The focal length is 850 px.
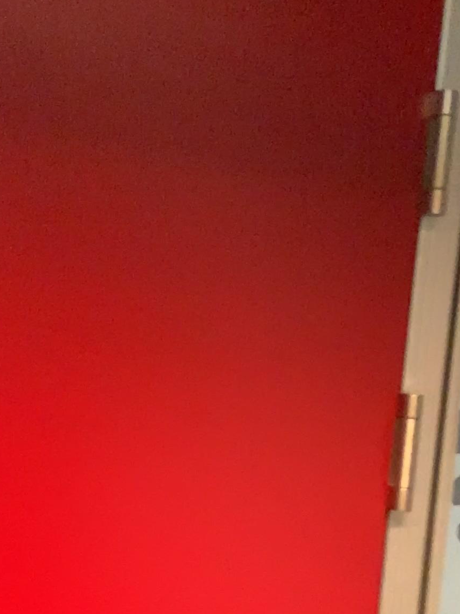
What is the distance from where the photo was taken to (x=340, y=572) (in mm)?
847

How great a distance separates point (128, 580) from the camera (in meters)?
0.77

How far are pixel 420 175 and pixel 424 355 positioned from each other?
0.60 ft

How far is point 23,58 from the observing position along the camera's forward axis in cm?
71

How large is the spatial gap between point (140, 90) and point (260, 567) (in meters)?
0.46

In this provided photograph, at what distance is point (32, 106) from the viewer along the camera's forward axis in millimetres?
713

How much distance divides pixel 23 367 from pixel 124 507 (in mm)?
156

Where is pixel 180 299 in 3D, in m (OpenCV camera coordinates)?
(-0.04, -0.01, 0.77)

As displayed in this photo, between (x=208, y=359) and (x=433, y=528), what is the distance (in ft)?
1.04

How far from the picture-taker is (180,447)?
778mm

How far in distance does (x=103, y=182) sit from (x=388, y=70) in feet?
1.00

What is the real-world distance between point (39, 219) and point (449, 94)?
1.41 ft

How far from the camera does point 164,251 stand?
76 cm

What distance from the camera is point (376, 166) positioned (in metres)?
0.83

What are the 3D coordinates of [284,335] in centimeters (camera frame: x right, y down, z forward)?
(5, 3, 81)

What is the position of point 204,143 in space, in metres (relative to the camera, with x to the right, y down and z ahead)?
(-0.02, -0.15, 0.77)

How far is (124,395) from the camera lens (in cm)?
76

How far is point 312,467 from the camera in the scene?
2.72ft
